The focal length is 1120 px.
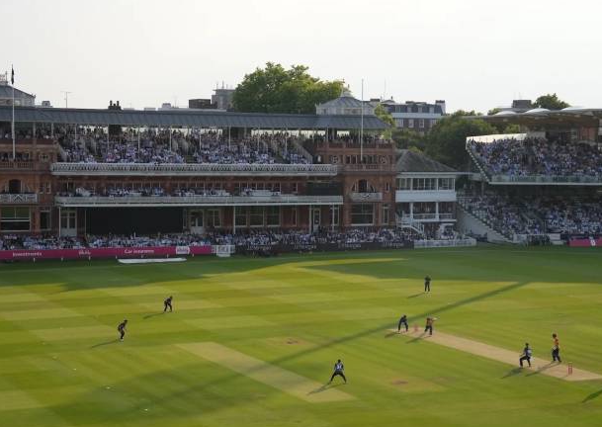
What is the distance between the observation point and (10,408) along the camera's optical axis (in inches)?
1630

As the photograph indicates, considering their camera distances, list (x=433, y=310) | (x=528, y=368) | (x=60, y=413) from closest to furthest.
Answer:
(x=60, y=413)
(x=528, y=368)
(x=433, y=310)

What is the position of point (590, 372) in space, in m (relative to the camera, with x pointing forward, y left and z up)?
(48.90, -12.63, -6.92)

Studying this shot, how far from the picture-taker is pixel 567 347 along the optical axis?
5468 centimetres

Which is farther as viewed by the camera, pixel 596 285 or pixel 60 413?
pixel 596 285

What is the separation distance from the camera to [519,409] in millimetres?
42350

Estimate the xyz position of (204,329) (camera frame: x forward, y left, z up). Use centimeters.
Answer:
(5872, 507, -608)

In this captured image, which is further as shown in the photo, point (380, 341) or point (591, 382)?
point (380, 341)

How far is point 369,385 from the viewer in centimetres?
4577

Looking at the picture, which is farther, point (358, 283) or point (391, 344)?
point (358, 283)

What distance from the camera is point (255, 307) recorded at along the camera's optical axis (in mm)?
66376

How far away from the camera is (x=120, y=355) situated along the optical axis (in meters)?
51.5

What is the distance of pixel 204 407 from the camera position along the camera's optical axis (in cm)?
4194

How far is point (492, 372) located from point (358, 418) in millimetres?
10105

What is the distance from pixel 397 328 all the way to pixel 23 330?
19447 millimetres

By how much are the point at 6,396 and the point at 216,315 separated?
21232 millimetres

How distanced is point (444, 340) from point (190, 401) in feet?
57.7

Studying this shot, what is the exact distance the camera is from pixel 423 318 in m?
62.8

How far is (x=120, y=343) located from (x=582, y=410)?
2281 cm

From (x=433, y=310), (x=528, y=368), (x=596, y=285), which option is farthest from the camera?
(x=596, y=285)

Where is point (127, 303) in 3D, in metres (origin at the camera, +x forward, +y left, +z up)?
(66.83, 10.36, -5.39)

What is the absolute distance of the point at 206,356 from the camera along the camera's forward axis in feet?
169

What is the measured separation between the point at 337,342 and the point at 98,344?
38.2 feet
